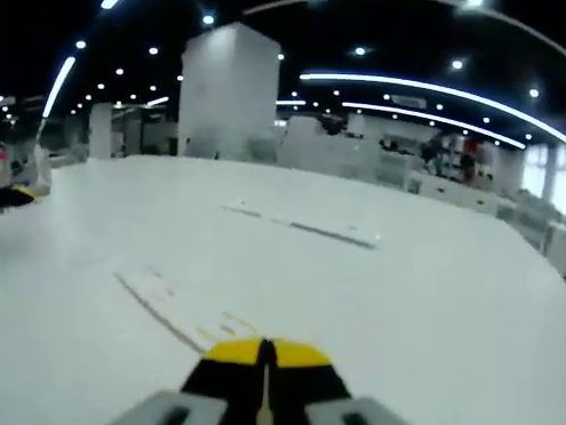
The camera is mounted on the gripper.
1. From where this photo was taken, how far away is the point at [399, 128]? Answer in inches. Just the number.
199.1
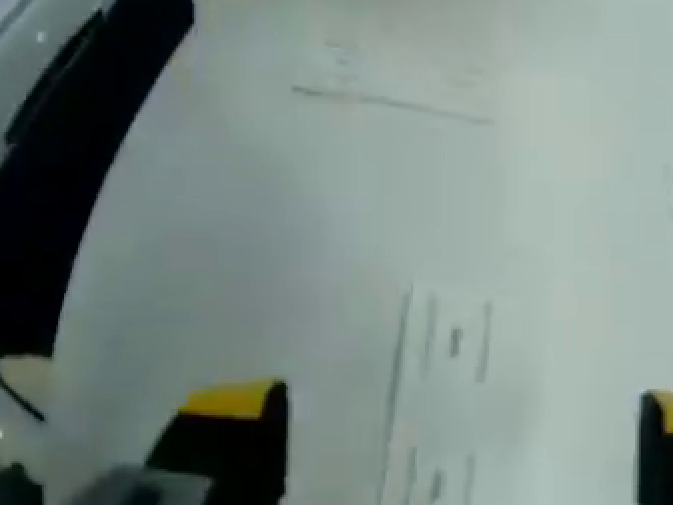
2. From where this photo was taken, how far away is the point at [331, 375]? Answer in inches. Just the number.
6.3
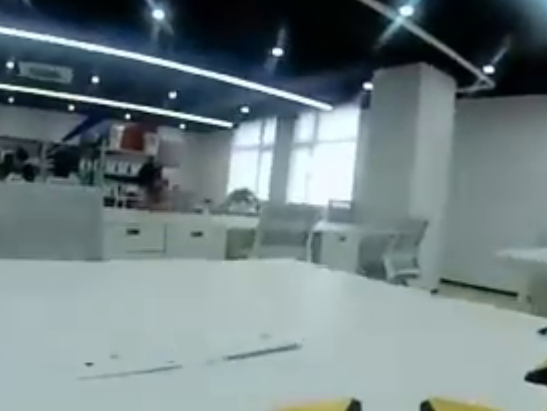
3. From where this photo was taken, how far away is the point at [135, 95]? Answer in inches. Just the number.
234.8
